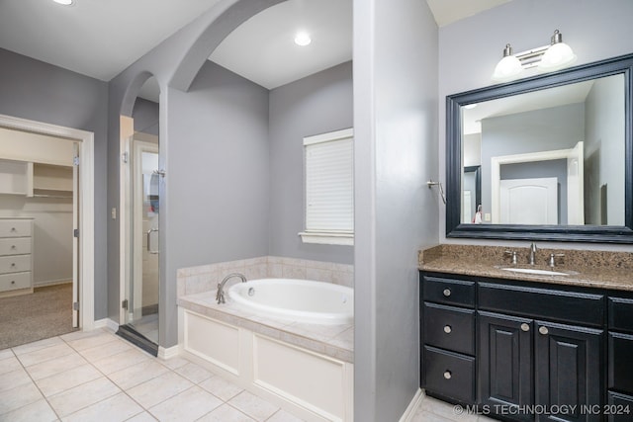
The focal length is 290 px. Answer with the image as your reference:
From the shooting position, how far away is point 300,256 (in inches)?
124

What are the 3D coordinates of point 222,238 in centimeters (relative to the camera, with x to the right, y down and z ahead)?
(-94, 27, 288)

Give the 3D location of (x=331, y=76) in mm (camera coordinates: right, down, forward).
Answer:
(154, -1347, 2910)

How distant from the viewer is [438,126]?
7.56ft

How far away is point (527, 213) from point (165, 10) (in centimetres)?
299

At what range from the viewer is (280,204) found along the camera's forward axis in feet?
11.0

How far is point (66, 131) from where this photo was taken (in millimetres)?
2939

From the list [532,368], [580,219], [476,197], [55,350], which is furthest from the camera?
[55,350]

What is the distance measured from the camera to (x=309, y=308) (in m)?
2.81

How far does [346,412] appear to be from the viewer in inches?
60.8

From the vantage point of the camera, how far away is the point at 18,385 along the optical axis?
2.04m

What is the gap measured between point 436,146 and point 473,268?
973 mm

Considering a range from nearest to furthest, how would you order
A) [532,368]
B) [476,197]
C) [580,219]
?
[532,368], [580,219], [476,197]

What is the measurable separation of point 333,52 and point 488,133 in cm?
150

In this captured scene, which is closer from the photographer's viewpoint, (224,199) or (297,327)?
(297,327)

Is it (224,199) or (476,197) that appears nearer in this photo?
(476,197)

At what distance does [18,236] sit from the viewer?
439 centimetres

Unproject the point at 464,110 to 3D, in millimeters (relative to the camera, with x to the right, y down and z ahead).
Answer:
(1136, -775, 2232)

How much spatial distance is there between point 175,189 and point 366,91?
73.8 inches

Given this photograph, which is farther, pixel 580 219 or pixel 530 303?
pixel 580 219

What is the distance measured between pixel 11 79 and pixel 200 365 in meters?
3.05

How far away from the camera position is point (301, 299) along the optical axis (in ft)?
9.39

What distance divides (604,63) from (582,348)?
1657 mm
